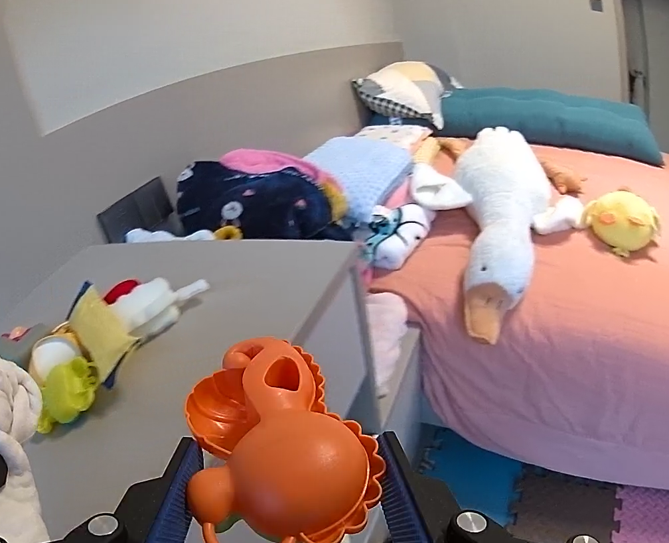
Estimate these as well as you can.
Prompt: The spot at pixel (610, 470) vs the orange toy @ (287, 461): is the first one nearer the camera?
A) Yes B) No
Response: B) No

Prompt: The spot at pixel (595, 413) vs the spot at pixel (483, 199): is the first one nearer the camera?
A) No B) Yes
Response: B) Yes

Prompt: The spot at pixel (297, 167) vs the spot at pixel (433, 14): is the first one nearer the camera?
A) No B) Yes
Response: B) Yes

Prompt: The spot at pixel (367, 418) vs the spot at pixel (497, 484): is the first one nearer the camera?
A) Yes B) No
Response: A) Yes

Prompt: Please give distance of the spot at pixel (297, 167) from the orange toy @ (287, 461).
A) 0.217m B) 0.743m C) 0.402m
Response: B) 0.743m

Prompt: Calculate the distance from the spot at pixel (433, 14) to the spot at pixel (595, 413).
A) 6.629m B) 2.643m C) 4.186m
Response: B) 2.643m

